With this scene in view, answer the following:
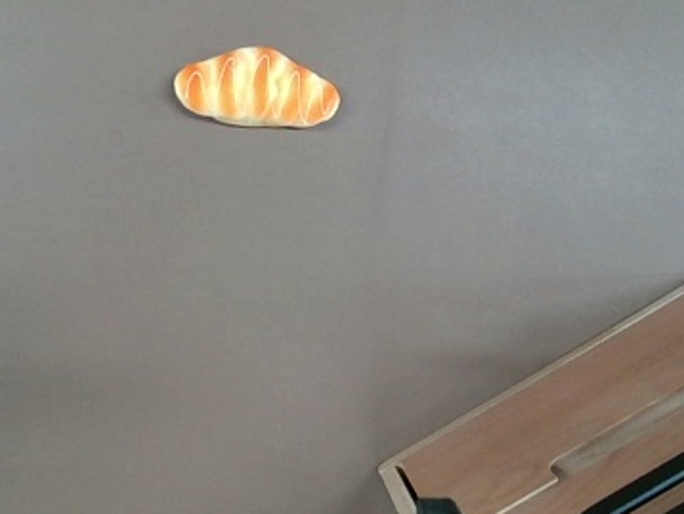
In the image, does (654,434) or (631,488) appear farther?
(654,434)

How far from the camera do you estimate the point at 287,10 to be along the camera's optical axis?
0.616 metres

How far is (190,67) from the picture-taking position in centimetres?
59.9

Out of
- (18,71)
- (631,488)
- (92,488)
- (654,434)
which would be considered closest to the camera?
(631,488)

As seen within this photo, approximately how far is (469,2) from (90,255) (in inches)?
15.19

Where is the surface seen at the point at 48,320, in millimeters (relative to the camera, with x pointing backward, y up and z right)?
(-614, -55, -253)

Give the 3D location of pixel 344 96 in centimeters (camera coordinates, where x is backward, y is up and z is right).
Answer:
(-63.1, 13.6, 0.1)

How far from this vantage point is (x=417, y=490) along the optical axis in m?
0.586

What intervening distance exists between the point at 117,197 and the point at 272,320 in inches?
6.67

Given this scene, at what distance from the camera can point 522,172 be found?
661 millimetres

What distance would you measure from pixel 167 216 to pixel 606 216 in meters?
0.381

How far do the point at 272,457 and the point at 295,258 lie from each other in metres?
0.177

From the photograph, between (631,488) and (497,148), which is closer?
(631,488)

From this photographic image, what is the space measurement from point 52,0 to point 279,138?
0.728ft

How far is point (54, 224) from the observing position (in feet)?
1.990

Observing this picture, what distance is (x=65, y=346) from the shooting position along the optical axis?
61.9cm

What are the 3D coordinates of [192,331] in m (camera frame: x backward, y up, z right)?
(-0.633, -0.064, -0.131)

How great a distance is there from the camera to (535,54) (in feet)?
2.137

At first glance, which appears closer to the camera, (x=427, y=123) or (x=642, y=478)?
(x=642, y=478)

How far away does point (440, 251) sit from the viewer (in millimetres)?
658

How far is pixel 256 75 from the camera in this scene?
597 millimetres

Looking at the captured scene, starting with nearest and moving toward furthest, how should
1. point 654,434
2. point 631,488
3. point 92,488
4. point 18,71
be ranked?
1. point 631,488
2. point 654,434
3. point 18,71
4. point 92,488

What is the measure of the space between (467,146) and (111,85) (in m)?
0.307
